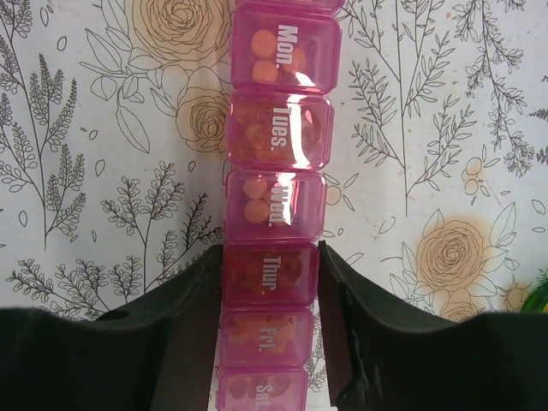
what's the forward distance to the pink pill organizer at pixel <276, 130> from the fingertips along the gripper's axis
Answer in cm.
2.0cm.
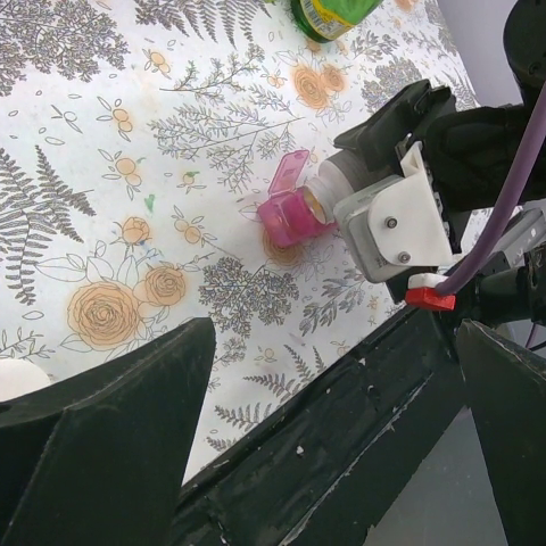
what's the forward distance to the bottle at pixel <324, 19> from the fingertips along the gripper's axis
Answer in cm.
37.9cm.
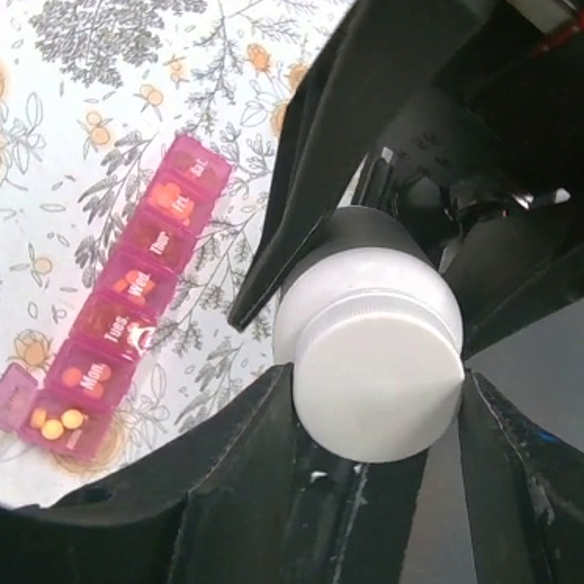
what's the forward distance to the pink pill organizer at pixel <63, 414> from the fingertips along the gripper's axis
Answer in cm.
8.1cm.
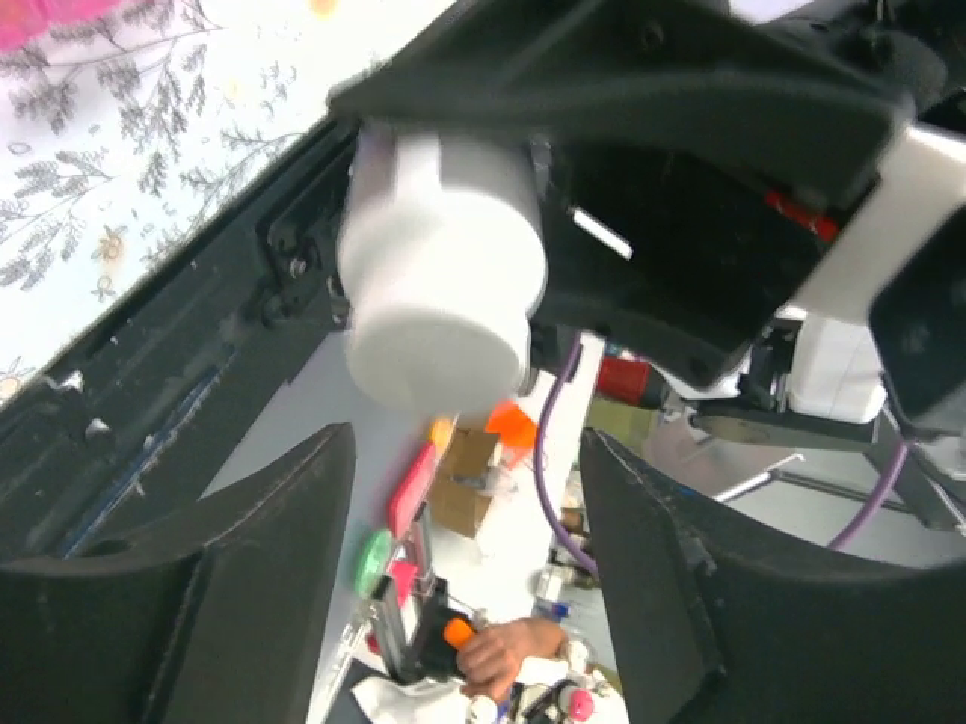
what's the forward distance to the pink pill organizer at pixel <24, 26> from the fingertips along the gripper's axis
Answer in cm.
9.2cm.
